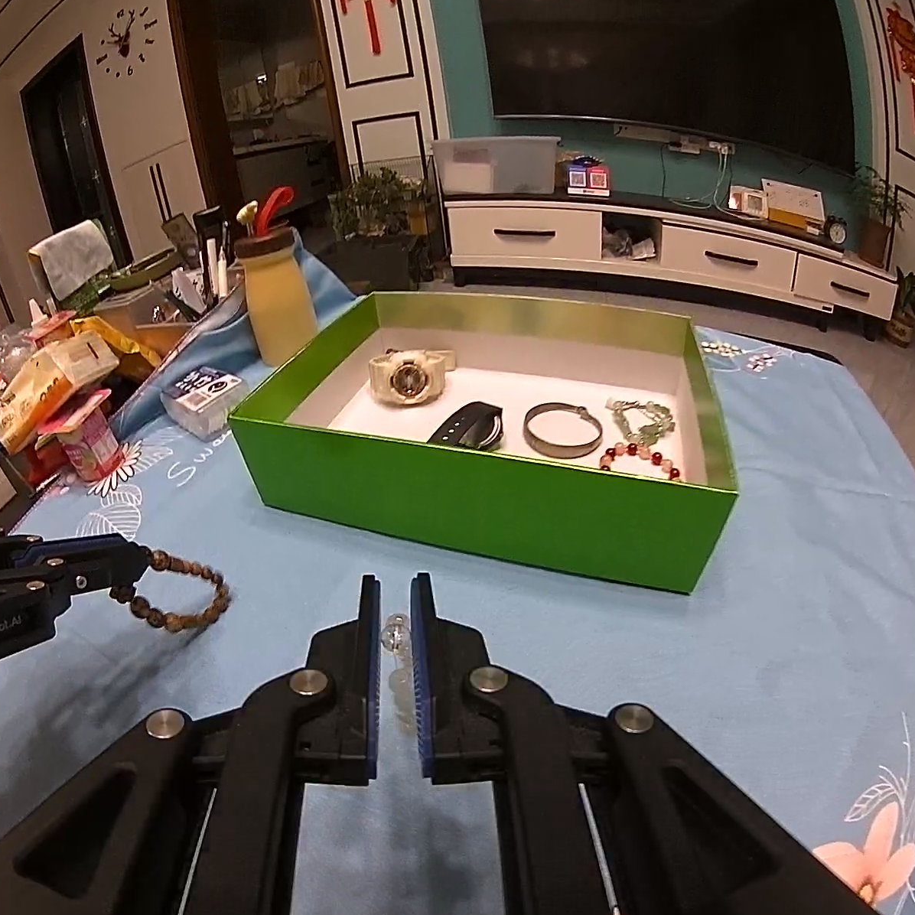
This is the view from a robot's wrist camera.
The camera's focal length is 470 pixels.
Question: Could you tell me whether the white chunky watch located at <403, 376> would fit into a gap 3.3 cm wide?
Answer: no

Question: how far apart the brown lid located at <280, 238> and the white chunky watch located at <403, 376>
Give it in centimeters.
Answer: Around 19.6 cm.

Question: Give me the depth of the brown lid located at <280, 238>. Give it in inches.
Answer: It's about 16.1 in away.

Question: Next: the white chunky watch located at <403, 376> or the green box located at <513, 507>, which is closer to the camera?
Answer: The green box is closest.

